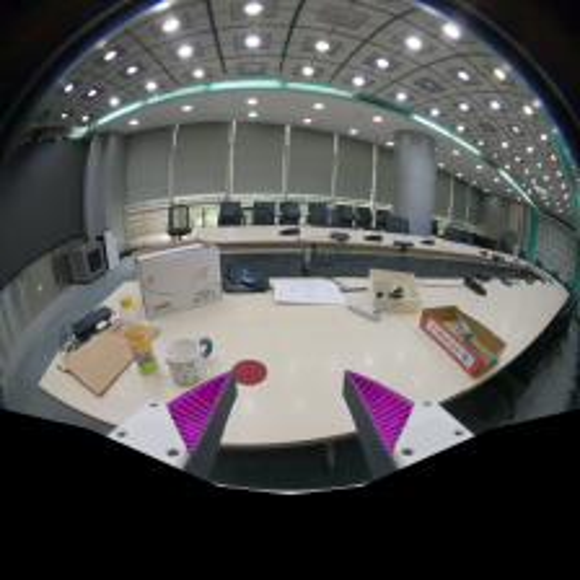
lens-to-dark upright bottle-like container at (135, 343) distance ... 0.43 m
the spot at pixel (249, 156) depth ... 4.66 m
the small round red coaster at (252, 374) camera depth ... 0.53 m
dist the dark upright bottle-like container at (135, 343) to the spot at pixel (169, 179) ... 5.23 m
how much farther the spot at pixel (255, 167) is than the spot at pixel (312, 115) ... 1.10 m
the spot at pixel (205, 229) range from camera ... 2.65 m
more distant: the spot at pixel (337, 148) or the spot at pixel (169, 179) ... the spot at pixel (337, 148)
